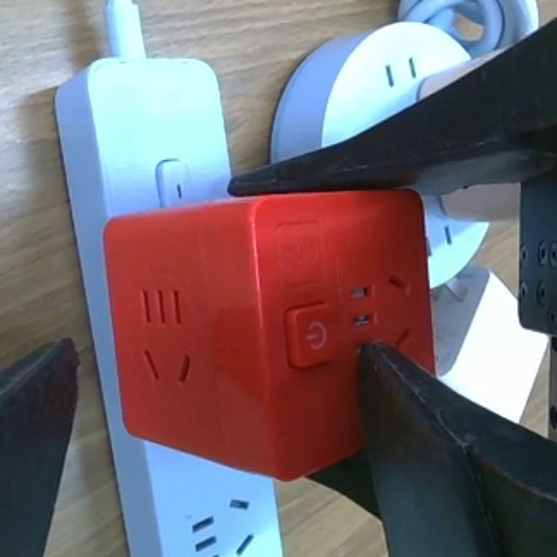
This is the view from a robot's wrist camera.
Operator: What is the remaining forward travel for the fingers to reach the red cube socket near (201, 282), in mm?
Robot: 9
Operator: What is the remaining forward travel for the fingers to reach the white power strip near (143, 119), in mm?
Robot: 72
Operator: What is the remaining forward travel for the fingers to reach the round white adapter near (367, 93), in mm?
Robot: 117
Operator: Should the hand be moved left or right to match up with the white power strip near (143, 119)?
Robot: left
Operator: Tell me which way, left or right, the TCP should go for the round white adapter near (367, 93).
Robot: right
